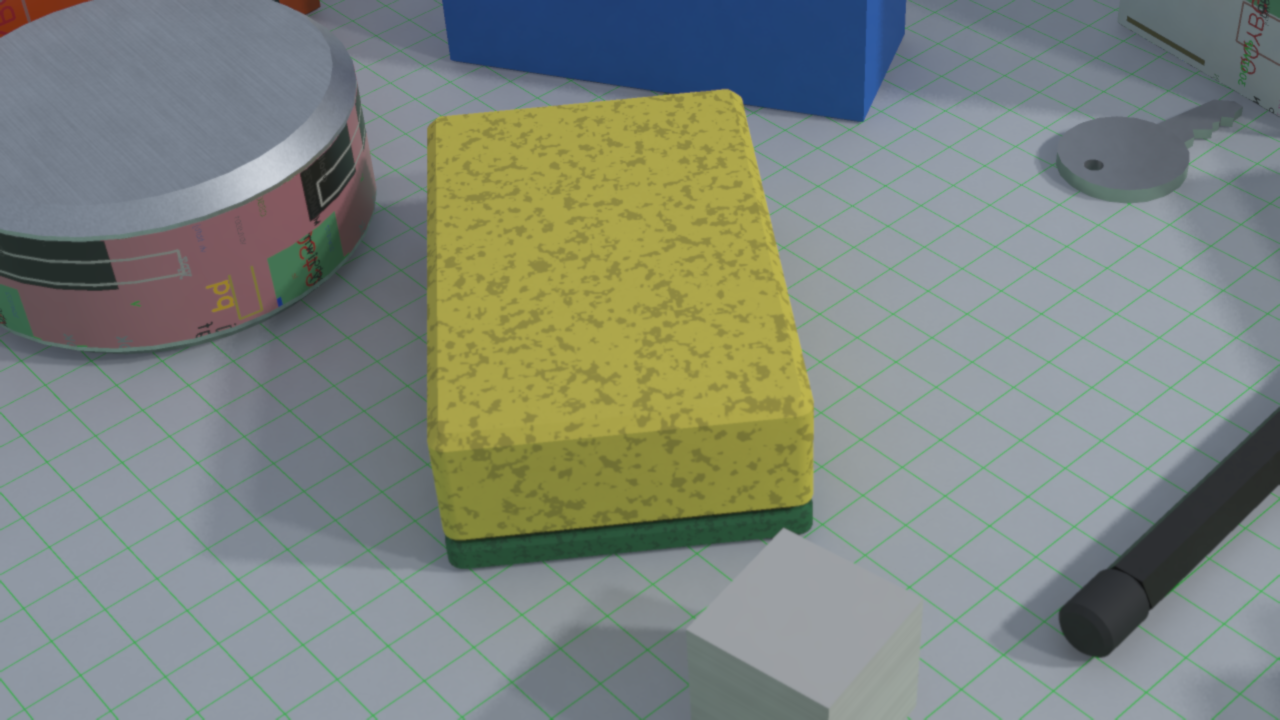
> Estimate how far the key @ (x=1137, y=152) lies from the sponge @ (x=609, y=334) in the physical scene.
13.6cm
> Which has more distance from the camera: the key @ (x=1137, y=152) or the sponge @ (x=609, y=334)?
the key
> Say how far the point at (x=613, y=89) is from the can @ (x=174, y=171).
11.3cm
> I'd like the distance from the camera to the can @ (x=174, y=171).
33.6cm
